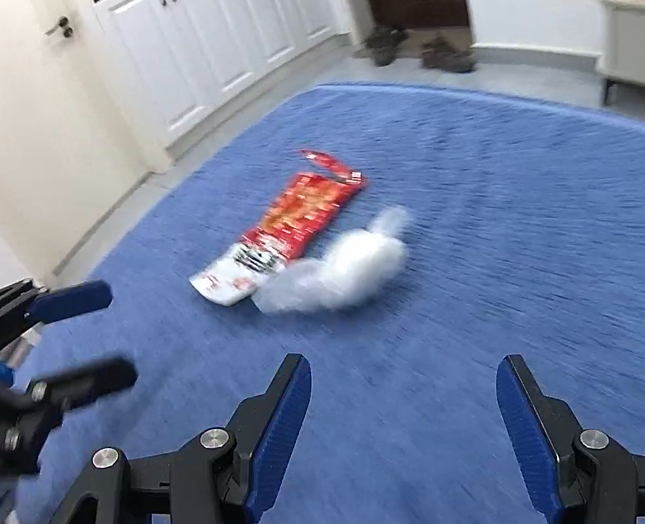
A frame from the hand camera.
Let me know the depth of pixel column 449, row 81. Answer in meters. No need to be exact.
Roughly 1.47 meters.
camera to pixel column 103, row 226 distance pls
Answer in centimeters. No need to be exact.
Roughly 178 centimeters.
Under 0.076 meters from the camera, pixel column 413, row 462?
No.
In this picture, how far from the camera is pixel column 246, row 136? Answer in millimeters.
Roughly 446 millimeters.
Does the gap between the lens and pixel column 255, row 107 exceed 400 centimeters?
No.
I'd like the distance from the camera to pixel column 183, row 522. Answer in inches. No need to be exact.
Roughly 2 inches.
